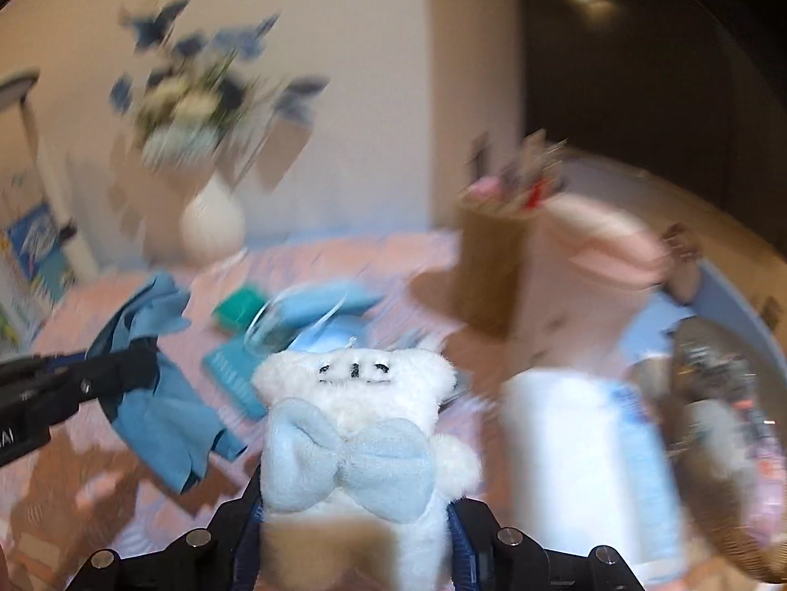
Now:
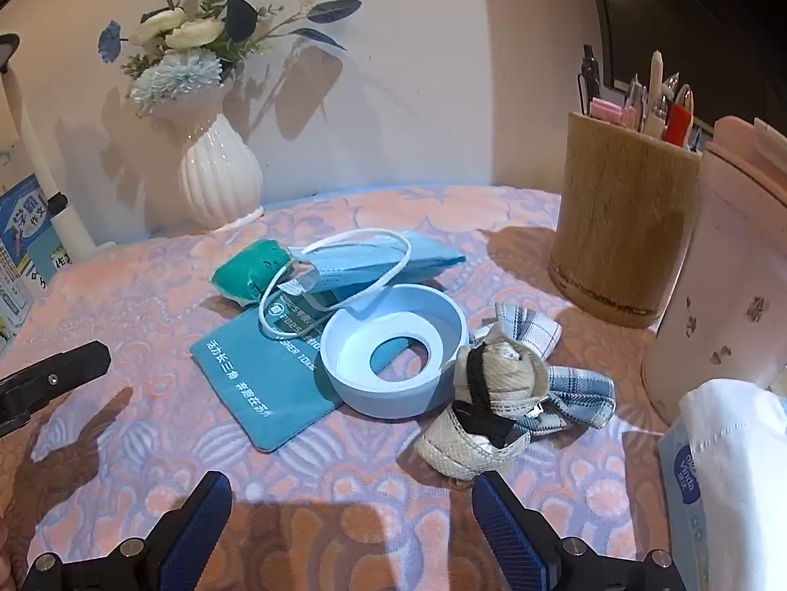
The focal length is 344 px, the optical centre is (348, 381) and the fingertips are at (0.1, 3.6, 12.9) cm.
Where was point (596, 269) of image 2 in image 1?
[475, 302]
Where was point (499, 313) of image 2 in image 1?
[401, 334]
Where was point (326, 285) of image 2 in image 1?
[290, 321]
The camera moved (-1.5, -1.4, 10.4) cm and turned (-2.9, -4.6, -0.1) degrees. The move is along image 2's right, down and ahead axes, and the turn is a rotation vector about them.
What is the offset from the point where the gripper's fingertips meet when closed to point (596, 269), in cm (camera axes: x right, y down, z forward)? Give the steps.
Match in image 1: (475, 302)
Lens distortion: too large to triangulate
Depth by eye ~ 15.3 cm
Right of the camera ~ 14.4 cm
Down from the camera ~ -6.5 cm
From the fingertips = (right, down, depth) - fingertips = (14.4, -6.5, 15.3) - (0.1, 3.6, 12.9) = (14.3, -10.1, 2.4) cm
Between the fingers? no
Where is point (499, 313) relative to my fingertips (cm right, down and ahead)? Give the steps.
Match in image 1: (401, 334)
Lens distortion: too large to triangulate
Depth by eye ~ 16.0 cm
Right of the camera ~ 7.7 cm
Down from the camera ~ -3.4 cm
From the fingertips = (right, down, depth) - fingertips = (7.7, -3.4, 16.0) - (0.1, 3.6, 12.9) = (7.6, -7.0, 3.1) cm
Between the fingers? no
